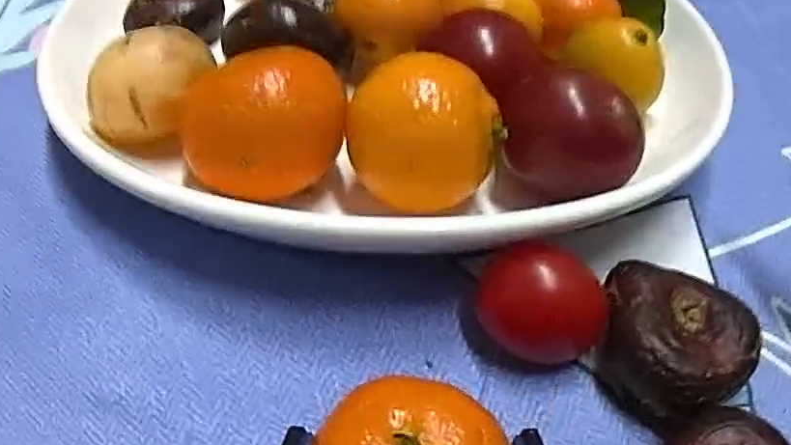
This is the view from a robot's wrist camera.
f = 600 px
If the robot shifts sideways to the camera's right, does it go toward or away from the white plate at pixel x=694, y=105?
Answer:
toward
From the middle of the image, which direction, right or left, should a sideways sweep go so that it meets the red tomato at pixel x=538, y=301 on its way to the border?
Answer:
right
